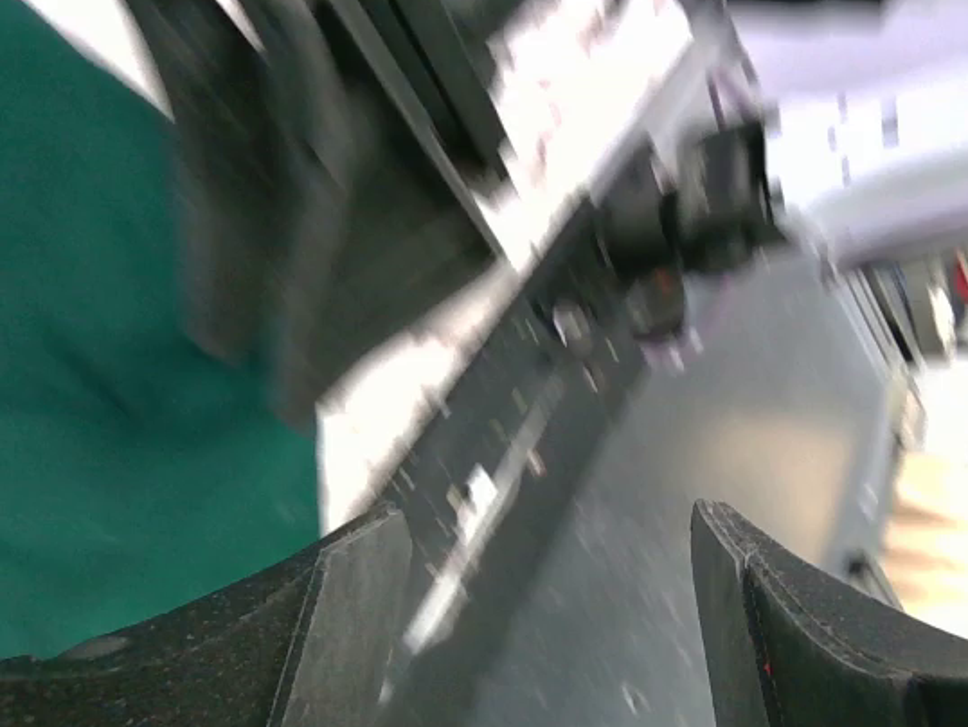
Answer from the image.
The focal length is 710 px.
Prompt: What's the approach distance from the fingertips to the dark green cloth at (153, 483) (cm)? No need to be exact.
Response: Around 6 centimetres forward.

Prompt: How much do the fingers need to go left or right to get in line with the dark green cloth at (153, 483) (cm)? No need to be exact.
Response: About 14 centimetres to the left, I think.

